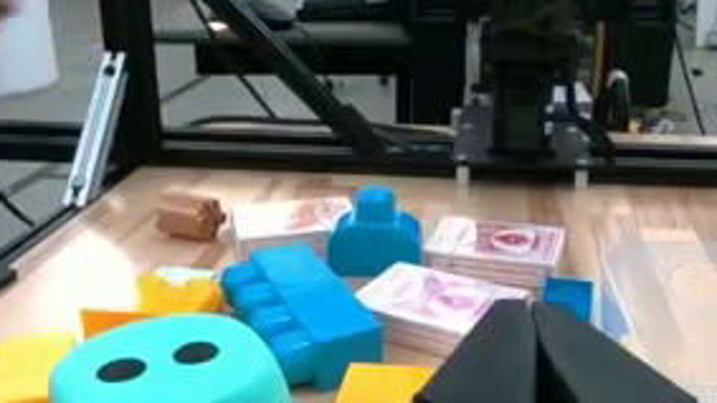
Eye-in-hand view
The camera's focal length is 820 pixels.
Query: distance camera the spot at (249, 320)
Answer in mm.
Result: Around 472 millimetres
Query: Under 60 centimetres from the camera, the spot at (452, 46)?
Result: No
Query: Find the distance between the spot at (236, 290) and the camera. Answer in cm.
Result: Around 51.0 centimetres
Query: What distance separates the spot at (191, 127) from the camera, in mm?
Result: Around 872 millimetres
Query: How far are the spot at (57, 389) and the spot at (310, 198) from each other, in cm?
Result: Around 42.1 centimetres
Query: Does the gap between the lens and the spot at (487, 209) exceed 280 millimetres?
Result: Yes
